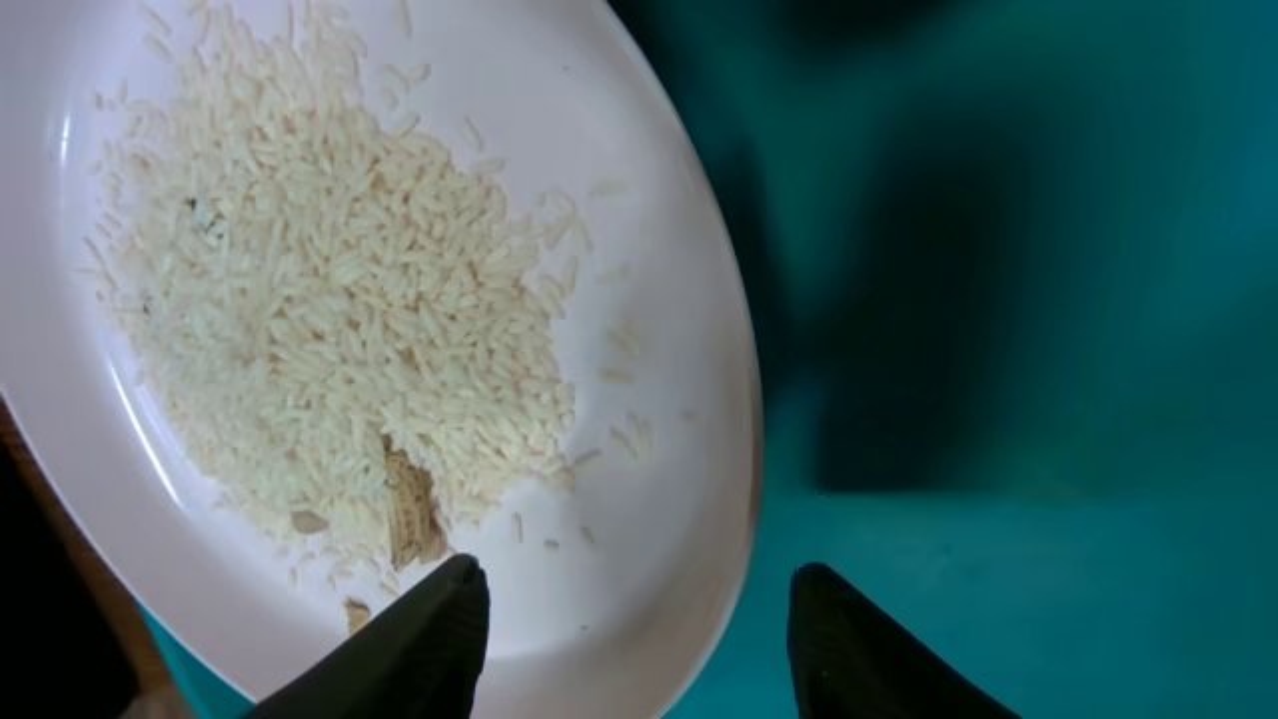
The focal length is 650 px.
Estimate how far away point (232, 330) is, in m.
0.150
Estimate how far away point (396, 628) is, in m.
0.070
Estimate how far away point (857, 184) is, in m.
0.093
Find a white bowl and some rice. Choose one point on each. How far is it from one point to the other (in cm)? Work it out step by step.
White bowl: pixel (614, 606), depth ≈ 13.5 cm
Rice: pixel (330, 322), depth ≈ 13.8 cm
Difference across the image ≈ 8.5 cm
Depth difference = 13.8 - 13.5 = 0.3 cm
Distance = sqrt(difference across the image^2 + depth difference^2) = sqrt(8.5^2 + 0.3^2) = 8.5 cm
